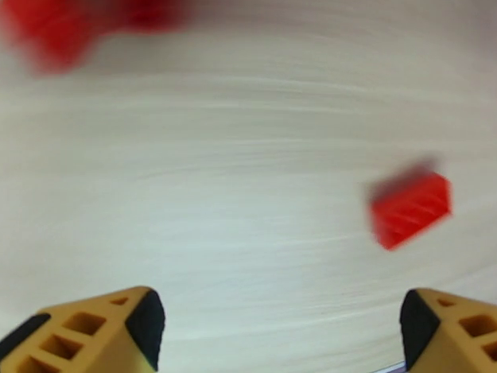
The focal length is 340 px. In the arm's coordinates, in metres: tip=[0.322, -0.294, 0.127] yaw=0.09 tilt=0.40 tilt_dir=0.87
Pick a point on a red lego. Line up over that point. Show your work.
Red lego: pixel (405, 214)
Going straight down, the gripper lands at: (225, 186)
Offset right in the image: about 0.120 m
Offset up in the image: about -0.026 m
Image right, in the arm's axes = (cos(yaw), sin(yaw)) = (cos(0.09), sin(0.09)) = (0.996, 0.090)
Image up, in the arm's axes = (-sin(yaw), cos(yaw)) = (-0.090, 0.996)
Move = offset right * image right + offset up * image up = 0.120 * (0.996, 0.090) + (-0.026) * (-0.090, 0.996) = (0.122, -0.015) m
New position = tip + move = (0.322, -0.294) + (0.122, -0.015) = (0.444, -0.309) m
Length of the move = sqrt(0.122^2 + (-0.015)^2) = 0.123 m
Lined up to begin with (within 0.02 m)? 0.123 >= 0.02, so no
